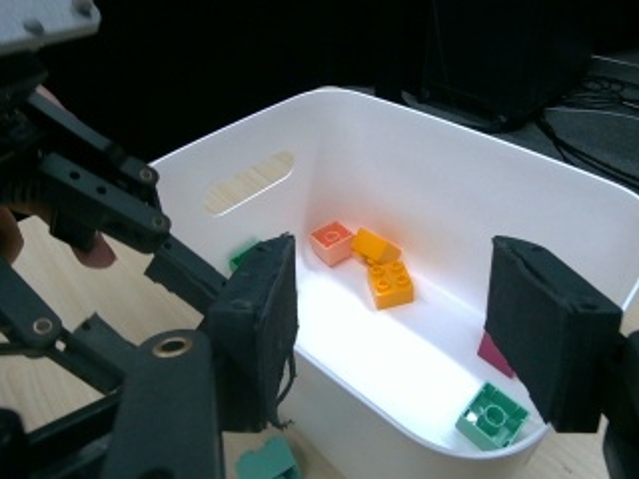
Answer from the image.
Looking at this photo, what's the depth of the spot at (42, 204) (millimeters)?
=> 187 millimeters
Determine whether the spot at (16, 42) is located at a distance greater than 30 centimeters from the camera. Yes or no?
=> No
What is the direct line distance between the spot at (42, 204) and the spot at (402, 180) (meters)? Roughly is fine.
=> 0.24 meters
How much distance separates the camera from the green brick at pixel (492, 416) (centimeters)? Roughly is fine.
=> 26 centimeters
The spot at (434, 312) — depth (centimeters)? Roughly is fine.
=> 34 centimeters
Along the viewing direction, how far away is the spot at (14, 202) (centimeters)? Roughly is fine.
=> 17 centimeters
